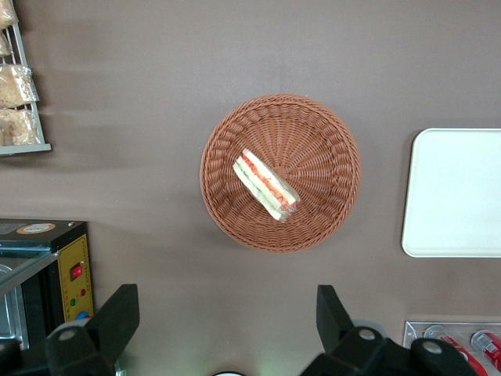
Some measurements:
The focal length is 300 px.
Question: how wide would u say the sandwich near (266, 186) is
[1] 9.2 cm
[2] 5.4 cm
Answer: 2

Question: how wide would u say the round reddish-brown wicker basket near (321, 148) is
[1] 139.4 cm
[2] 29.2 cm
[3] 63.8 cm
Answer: 2

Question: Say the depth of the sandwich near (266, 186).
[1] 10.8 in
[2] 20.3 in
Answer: 2

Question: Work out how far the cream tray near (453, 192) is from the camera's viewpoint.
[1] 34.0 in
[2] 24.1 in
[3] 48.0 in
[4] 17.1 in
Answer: 2

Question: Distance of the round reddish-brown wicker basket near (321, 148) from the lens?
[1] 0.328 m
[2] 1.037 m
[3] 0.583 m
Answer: 3

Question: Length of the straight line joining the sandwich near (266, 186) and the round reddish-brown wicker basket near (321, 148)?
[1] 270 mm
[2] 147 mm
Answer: 2

